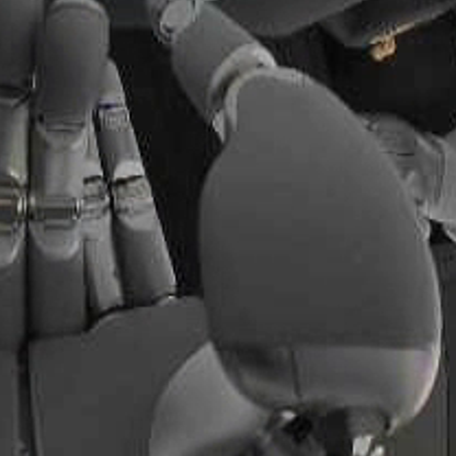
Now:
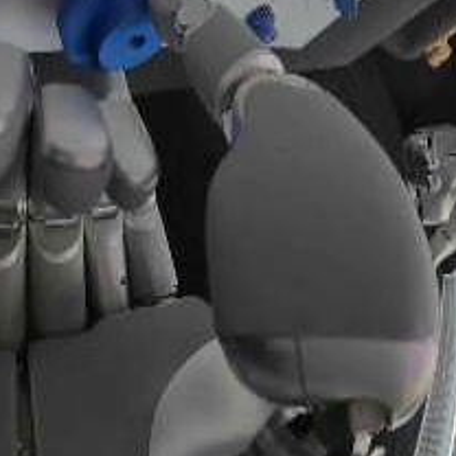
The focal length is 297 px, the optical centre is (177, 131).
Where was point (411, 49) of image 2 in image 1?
[357, 34]
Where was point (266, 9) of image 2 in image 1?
out of view
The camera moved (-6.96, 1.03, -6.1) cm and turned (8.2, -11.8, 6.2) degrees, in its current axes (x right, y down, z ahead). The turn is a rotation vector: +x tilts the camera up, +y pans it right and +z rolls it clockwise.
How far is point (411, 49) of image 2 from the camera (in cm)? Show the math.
Same point in image 1: (357, 34)
Lens distortion: too large to triangulate
Depth by eye ≈ 102.4 cm
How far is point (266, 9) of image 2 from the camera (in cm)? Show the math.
Same point in image 1: out of view, so can't triangulate
Depth by eye ≈ 20.8 cm
